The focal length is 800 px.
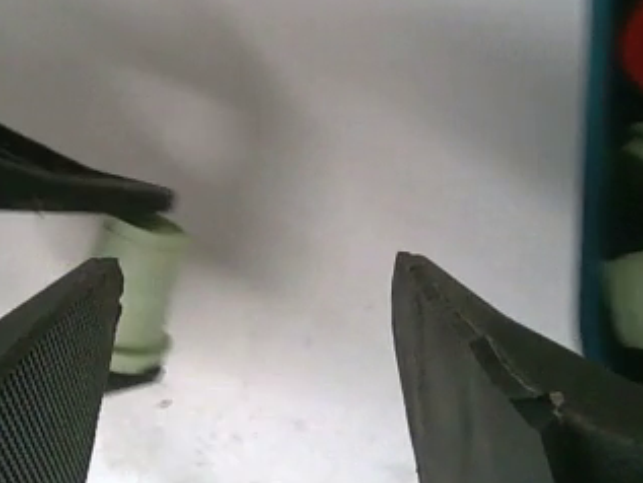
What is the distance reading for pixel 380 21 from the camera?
299 mm

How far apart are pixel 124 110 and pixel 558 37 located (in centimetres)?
17.4

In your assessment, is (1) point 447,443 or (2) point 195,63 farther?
(2) point 195,63

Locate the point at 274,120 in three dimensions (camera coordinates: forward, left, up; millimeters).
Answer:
(307, 18, 47)

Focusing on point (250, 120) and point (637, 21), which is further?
point (250, 120)

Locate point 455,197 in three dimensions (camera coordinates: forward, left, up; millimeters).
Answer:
(282, -46, 16)

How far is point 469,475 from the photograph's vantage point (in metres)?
0.10

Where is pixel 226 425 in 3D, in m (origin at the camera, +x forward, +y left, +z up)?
(0.298, 0.036, -0.068)

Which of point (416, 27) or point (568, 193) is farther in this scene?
point (416, 27)

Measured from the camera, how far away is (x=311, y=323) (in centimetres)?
29.3

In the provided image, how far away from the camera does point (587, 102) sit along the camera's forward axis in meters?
0.21

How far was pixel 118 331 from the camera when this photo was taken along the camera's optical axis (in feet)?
0.74

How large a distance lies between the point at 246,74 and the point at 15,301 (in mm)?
139

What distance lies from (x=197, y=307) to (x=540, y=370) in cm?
22.7

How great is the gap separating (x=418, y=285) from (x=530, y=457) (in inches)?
2.10

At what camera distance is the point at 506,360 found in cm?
9.6

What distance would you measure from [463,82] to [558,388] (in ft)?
0.70

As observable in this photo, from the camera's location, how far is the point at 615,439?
0.07 meters

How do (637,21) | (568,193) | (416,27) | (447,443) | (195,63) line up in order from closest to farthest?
(447,443) → (637,21) → (568,193) → (416,27) → (195,63)

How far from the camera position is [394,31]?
0.30 m

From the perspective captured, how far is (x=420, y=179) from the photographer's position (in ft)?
0.94

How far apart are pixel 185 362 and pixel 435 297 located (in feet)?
0.66

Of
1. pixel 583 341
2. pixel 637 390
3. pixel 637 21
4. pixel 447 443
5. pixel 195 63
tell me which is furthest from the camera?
pixel 195 63
